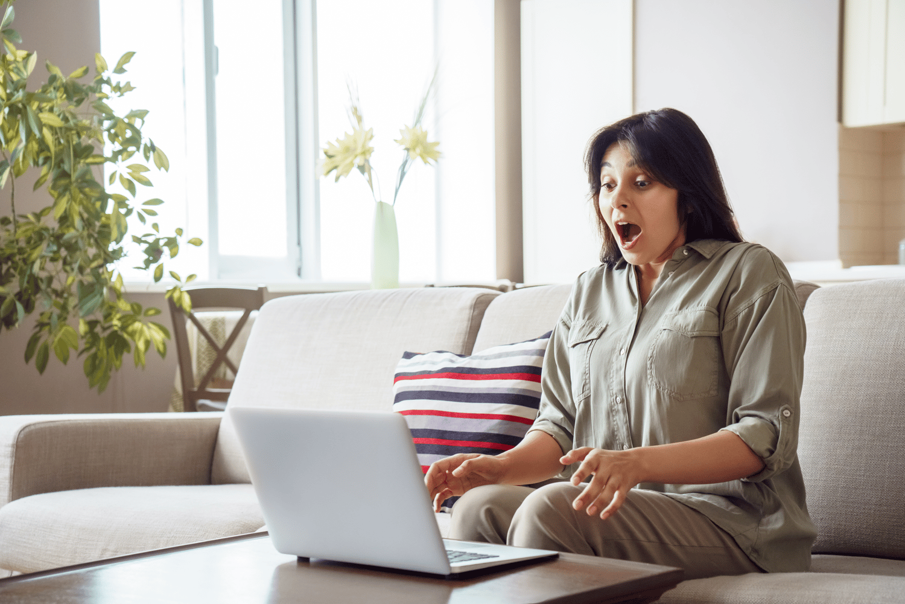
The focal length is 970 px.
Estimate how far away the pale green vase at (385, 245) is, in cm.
307.2
